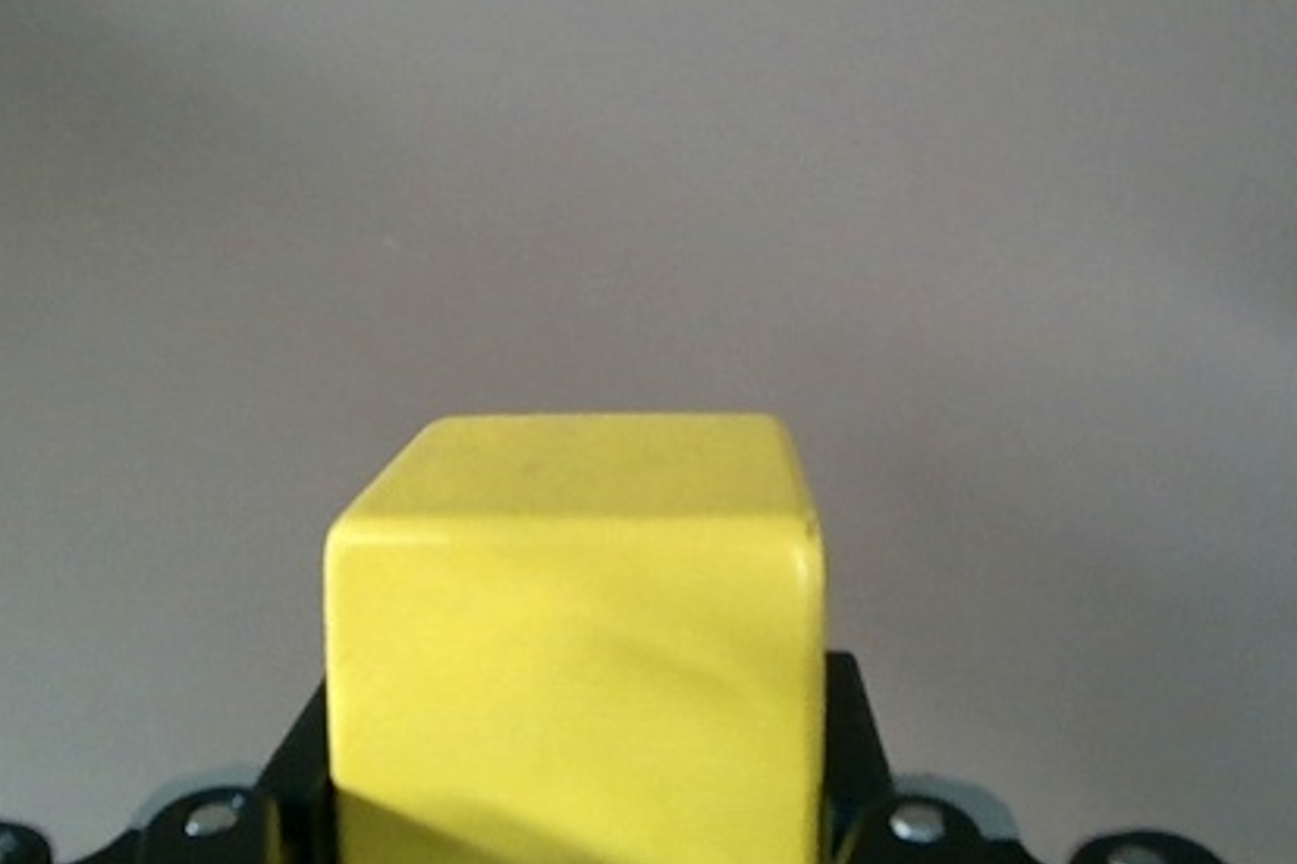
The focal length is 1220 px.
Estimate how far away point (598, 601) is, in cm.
12.6
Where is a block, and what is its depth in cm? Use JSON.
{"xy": [576, 601], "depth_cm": 12.6}
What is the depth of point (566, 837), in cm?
12.8
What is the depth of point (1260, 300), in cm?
44.0
